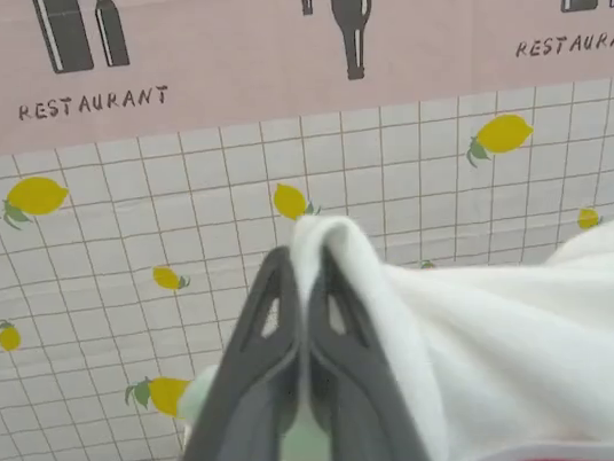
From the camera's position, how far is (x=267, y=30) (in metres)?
0.632

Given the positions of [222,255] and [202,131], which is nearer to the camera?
[202,131]

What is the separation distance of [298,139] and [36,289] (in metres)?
0.404

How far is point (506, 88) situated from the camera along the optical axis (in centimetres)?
70.0

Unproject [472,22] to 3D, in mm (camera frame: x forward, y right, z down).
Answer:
(660, 194, -245)

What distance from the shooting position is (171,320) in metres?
0.785

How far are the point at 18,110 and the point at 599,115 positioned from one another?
2.359 ft

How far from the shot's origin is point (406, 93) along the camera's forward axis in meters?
0.686

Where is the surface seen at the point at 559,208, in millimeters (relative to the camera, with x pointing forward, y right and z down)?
(784, 348, -32)

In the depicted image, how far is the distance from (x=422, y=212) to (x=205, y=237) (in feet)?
0.957

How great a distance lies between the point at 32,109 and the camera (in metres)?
0.632

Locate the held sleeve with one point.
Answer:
[584,312]

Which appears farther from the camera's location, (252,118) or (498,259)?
(498,259)

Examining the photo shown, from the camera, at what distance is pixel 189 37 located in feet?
2.043

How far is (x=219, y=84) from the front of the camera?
2.130ft

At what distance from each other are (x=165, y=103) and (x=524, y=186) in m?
0.480

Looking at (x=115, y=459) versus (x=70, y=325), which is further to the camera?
(x=115, y=459)

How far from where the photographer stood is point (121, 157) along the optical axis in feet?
2.202
